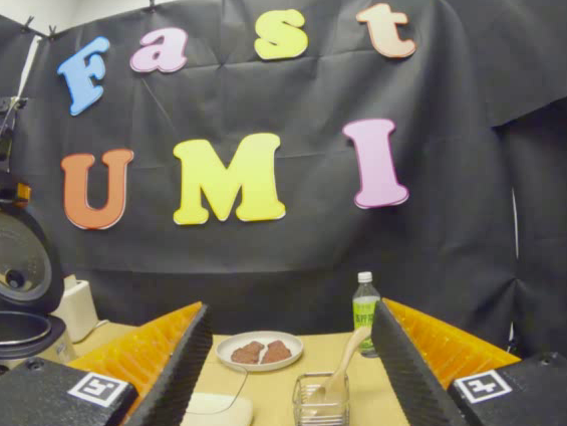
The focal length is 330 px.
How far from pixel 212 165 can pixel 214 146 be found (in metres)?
0.076

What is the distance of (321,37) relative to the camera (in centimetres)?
102.1

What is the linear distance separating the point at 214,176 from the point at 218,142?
0.134 m

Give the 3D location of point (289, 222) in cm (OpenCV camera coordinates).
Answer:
(1.8, 3.3, 96.5)

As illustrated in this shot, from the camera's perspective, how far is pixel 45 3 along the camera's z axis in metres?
1.297

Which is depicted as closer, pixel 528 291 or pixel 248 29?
pixel 528 291

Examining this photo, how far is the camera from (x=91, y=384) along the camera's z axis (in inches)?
2.84

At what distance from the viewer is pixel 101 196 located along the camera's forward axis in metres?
0.986

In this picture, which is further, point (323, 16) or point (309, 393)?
point (323, 16)

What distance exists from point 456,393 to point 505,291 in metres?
1.019

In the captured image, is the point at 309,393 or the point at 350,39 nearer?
the point at 309,393

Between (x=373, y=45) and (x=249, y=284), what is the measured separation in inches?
40.19

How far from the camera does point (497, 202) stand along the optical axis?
85.0 centimetres

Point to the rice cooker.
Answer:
(6,315)

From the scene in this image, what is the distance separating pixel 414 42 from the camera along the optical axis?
95.7cm

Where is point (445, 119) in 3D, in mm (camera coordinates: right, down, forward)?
(532, -336, 916)

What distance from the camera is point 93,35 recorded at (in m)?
1.025

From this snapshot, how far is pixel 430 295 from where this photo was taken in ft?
2.903

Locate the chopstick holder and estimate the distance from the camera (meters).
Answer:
(321, 407), 0.364 meters

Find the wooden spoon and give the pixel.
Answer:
[340,371]
